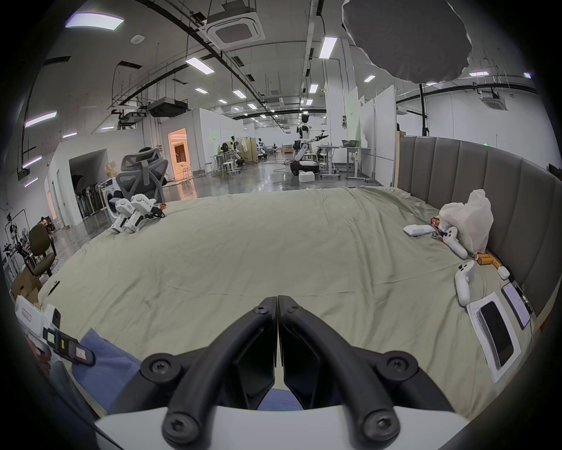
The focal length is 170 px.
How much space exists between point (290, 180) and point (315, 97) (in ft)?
16.327

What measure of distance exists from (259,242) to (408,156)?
94.9cm

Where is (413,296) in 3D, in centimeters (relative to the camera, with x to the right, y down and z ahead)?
(26.8, 14.3, 24.7)

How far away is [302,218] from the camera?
614mm

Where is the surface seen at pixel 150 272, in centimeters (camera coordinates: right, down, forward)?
(-37.0, 13.3, 36.3)

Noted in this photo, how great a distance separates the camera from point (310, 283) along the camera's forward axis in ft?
1.076

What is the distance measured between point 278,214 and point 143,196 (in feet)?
2.376

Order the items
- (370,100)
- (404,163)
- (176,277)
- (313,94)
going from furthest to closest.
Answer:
(313,94) → (370,100) → (404,163) → (176,277)

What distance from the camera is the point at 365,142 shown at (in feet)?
9.735

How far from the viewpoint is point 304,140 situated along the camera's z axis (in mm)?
3554

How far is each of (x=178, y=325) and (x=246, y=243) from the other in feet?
0.974

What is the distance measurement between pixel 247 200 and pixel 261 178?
3.459 meters

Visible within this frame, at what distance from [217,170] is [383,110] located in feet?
18.447

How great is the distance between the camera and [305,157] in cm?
425.5

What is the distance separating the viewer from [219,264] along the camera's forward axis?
40.2cm

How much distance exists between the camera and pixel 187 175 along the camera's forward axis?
18.867 ft

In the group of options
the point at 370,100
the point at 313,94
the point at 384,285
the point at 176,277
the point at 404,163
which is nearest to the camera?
the point at 384,285

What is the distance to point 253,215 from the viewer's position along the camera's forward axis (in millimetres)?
675

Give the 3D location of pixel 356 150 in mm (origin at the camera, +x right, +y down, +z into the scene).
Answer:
(1691, -1694, 3287)

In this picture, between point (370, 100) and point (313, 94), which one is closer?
point (370, 100)

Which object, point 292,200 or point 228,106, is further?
point 228,106

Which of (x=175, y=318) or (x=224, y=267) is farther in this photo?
(x=224, y=267)

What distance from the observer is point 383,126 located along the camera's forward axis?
2.175m
